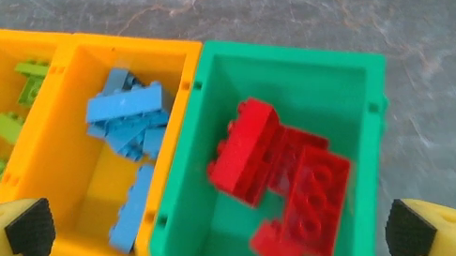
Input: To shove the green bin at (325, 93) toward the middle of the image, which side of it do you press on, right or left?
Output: right
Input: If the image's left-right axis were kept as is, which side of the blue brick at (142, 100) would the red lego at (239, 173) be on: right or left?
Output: right
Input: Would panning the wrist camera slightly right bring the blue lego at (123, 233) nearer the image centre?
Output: no
